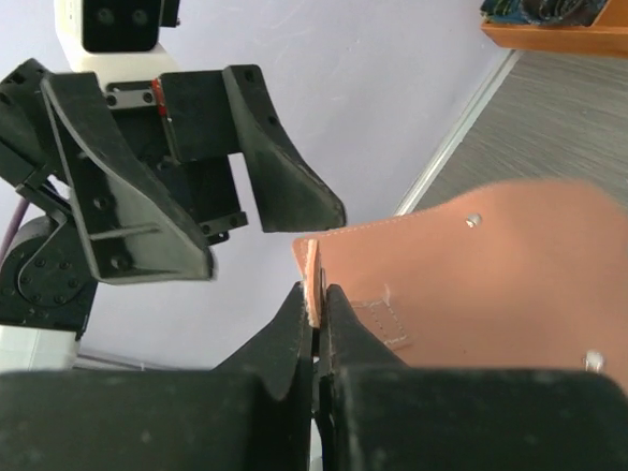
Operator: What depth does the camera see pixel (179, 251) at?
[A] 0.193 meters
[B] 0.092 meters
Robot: [A]
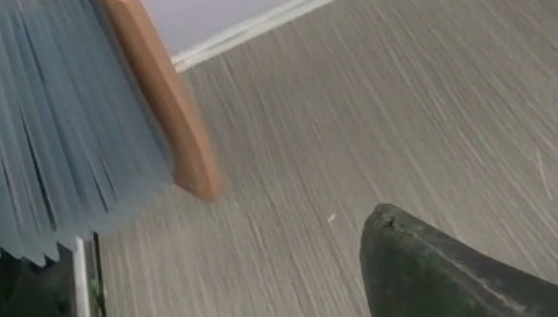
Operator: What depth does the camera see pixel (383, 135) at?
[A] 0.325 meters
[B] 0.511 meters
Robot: [B]
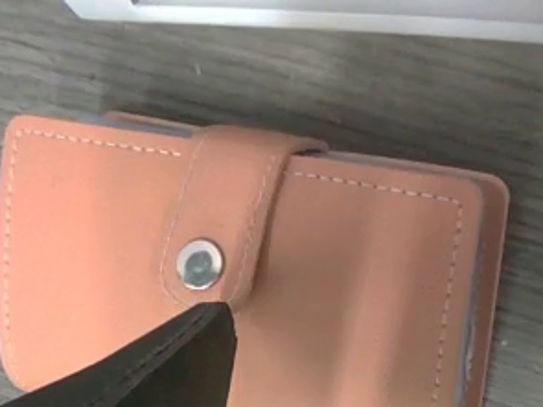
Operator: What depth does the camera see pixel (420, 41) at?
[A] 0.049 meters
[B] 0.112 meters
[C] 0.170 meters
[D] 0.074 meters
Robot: [C]
